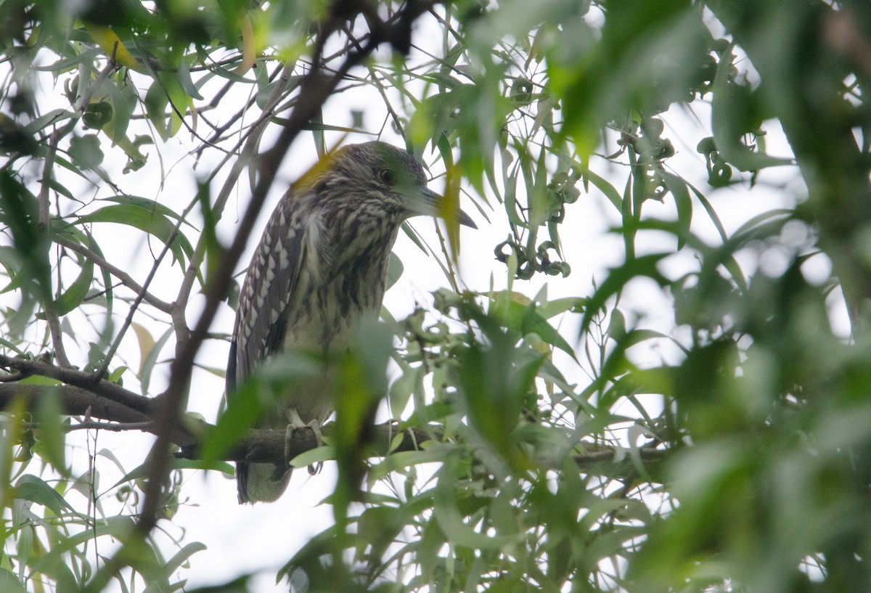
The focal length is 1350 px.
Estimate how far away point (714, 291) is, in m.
0.74
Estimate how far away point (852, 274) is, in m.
0.71
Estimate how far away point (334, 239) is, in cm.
146.9
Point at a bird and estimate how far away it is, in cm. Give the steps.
Pixel: (321, 279)
Opposite edges: (239, 501), (380, 144)
Apparent size = sqrt((380 - 239)^2 + (501 - 144)^2) = 384 px
True size ≈ 42.0 cm
Distance from the camera = focal length * true size / apparent size = 1350 * 42.0 / 384 = 147.7 cm
